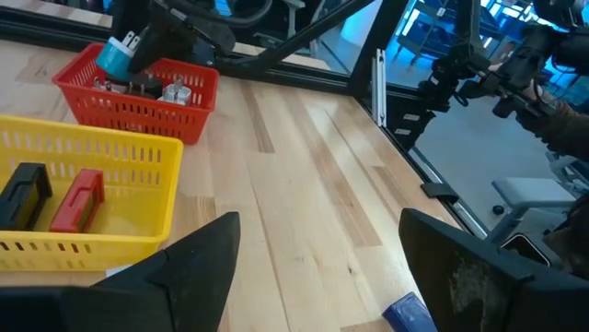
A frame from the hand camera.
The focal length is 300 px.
Does pixel (29, 227) appear closer to the camera than pixel (196, 62) in this picture?
Answer:
yes
At what distance from the camera does pixel (348, 173) appear in cm? A rough figure will do. Number only.
Answer:
42
Camera distance of pixel (16, 228) in cm? A rough figure will do. Number only.
Answer:
20
Let me know the depth of pixel (367, 164). Measure in cm. A rough figure will do. Number only.
Answer:
45
camera to pixel (182, 282) longer than camera to pixel (59, 66)?
Answer:
no
